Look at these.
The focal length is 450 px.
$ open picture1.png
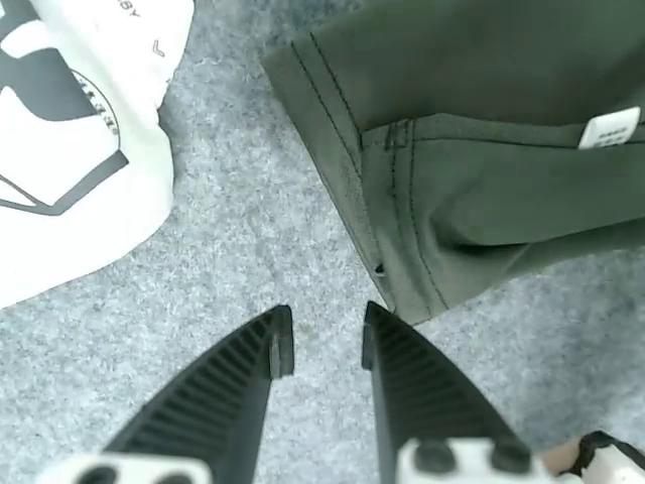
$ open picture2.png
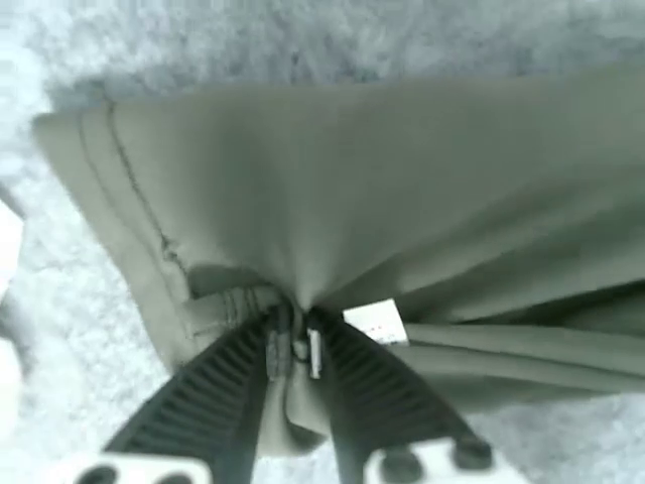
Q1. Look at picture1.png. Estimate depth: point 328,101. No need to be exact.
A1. Point 328,101 sits about 17 centimetres away.

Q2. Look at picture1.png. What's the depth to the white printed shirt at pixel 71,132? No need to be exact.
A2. Roughly 14 centimetres.

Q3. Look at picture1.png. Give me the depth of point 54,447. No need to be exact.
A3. Maybe 23 centimetres.

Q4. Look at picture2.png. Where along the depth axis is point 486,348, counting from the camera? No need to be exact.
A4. 15 centimetres, roughly.

